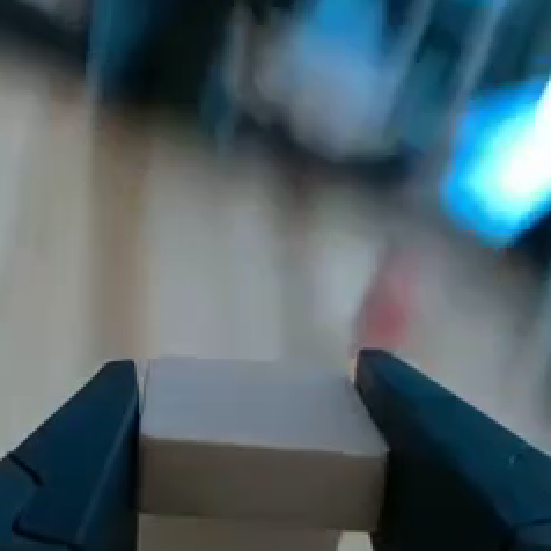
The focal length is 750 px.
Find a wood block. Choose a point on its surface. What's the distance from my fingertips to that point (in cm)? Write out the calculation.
Where the fingertips would meet: at (237, 396), depth ≈ 11.0 cm
Wood block: at (260, 441), depth ≈ 8.7 cm
Forward = object depth - fingertip depth = 8.7 - 11.0 = -2.3 cm
Right of the fingertips ≈ 0.1 cm
Down from the fingertips ≈ 0.1 cm
Straight-line distance = sqrt(forward^2 + right^2 + down^2) = sqrt((-2.3)^2 + 0.1^2 + 0.1^2) = 2.3 cm
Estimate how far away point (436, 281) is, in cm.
58.3
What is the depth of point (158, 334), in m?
0.416
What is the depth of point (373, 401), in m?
0.093
